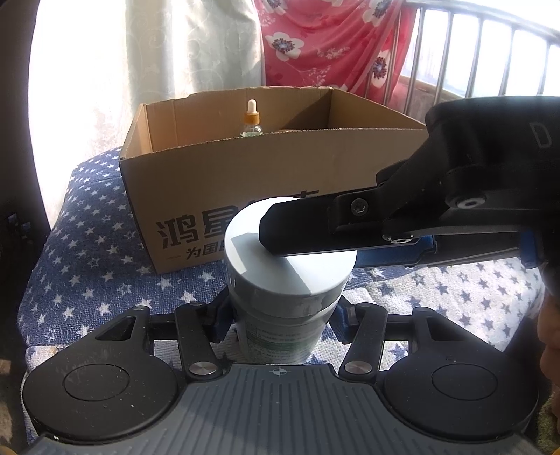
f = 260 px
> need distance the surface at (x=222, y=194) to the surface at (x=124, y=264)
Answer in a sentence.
The surface at (x=222, y=194) and the surface at (x=124, y=264) sit about 119 mm from each other.
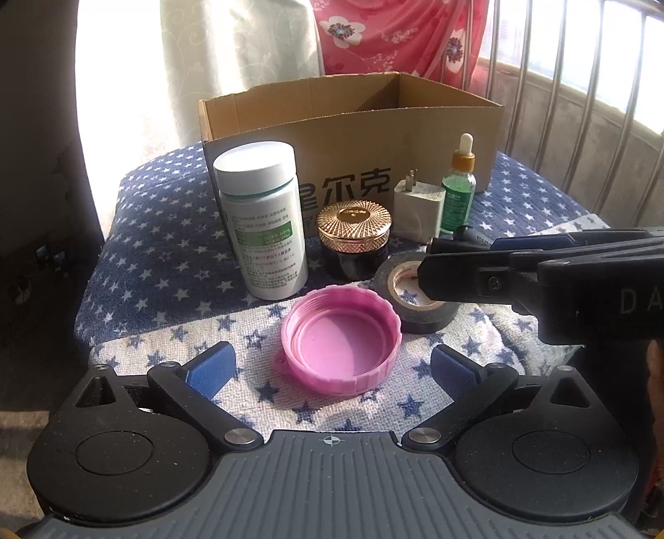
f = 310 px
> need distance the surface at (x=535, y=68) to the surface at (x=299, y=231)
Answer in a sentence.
The surface at (x=535, y=68) and the surface at (x=299, y=231) sit about 1123 mm from each other.
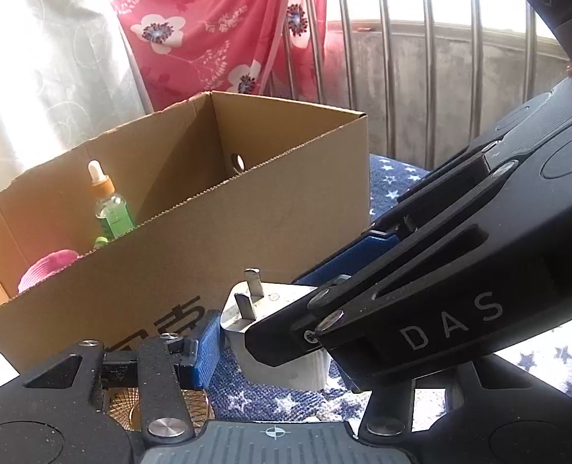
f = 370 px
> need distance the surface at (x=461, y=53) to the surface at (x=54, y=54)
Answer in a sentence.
The surface at (x=461, y=53) and the surface at (x=54, y=54) sit about 1104 mm from each other.
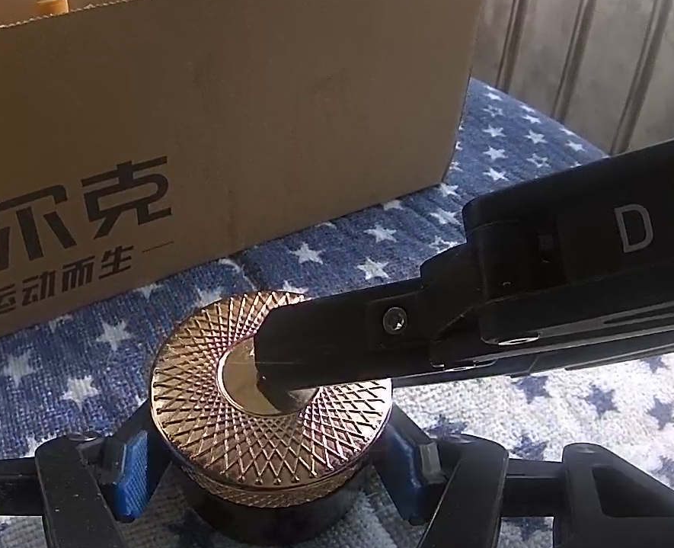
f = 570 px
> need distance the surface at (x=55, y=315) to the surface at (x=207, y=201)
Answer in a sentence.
The surface at (x=55, y=315) and the surface at (x=207, y=201) sit about 71 mm from each other.
